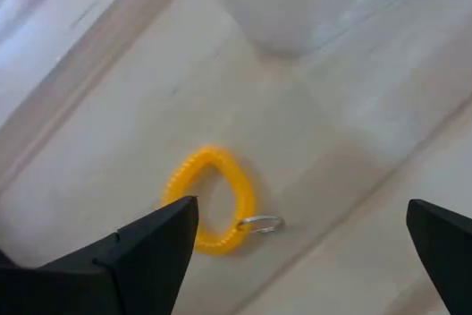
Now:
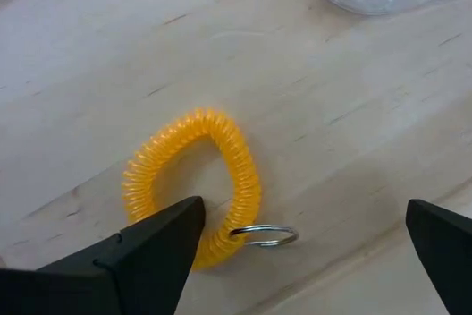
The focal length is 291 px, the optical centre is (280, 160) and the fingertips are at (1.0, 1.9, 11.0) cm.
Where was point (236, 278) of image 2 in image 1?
[250, 259]
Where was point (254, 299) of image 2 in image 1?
[266, 274]
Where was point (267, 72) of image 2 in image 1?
[241, 111]
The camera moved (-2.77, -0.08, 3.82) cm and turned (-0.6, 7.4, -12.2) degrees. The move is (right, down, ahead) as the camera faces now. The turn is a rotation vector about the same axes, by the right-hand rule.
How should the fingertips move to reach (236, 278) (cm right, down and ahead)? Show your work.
Match in image 1: (250, 259)
Lens distortion: small
With the camera's turn undone = (250, 259) rotated by (0.6, -7.4, 12.2) degrees = (191, 245)
Shift in x = 191 - 236 = -45 px
Pixels from centre = 191 - 280 = -89 px
Depth = (focal length · move right - pixels from centre · move ahead) / shift = (291 · (-2.77) - (-89) · 3.82) / (-45) = (-806.07 - (-339.98)) / (-45) = -466.09 / (-45) = 10.4 cm
Right of the camera = (x - centre x) · depth / focal length = (236 - 280) · 10.4 / 291 = -1.6 cm
Down from the camera = (y - centre y) · depth / focal length = (278 - 160) · 10.4 / 291 = 4.2 cm
From the fingertips = (right, down, depth) - fingertips = (-1.6, 4.2, 10.4) - (1.0, 1.9, 11.0) = (-2.6, 2.3, -0.6) cm
Would closing now pinch that exact spot? no
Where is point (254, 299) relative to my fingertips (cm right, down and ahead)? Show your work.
Match in image 1: (266, 274)
Lens distortion: small
With the camera's turn undone = (266, 274) rotated by (0.6, -7.4, 12.2) degrees = (204, 263)
Shift in x = 204 - 254 = -50 px
Pixels from centre = 204 - 280 = -76 px
Depth = (focal length · move right - pixels from centre · move ahead) / shift = (291 · (-2.77) - (-76) · 3.82) / (-50) = (-806.07 - (-290.32)) / (-50) = -515.75 / (-50) = 10.3 cm
Right of the camera = (x - centre x) · depth / focal length = (254 - 280) · 10.3 / 291 = -0.9 cm
Down from the camera = (y - centre y) · depth / focal length = (299 - 160) · 10.3 / 291 = 4.9 cm
From the fingertips = (right, down, depth) - fingertips = (-0.9, 4.9, 10.3) - (1.0, 1.9, 11.0) = (-1.9, 3.0, -0.7) cm
Would closing now pinch that exact spot? no
